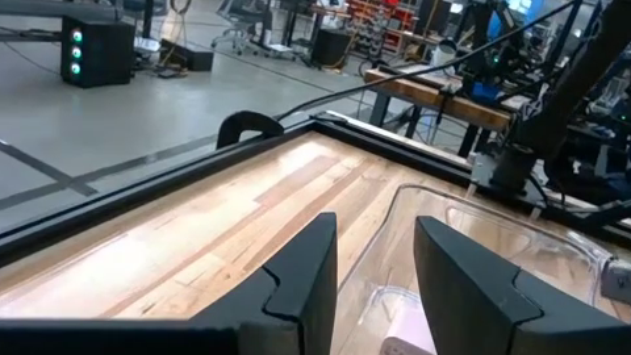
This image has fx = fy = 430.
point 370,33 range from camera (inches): 182.9
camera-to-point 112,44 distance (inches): 139.4
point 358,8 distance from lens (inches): 181.5
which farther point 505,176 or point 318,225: point 505,176
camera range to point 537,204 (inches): 28.2
